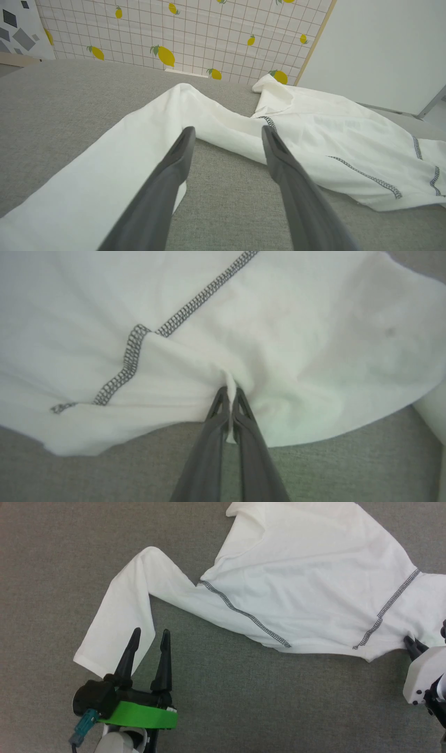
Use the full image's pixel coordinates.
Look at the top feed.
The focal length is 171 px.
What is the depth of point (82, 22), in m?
0.739
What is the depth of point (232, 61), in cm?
84.4
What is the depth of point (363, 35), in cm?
91.1
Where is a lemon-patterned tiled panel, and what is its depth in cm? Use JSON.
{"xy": [195, 31], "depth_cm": 76.4}
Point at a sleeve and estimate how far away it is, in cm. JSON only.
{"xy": [105, 174], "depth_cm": 15.7}
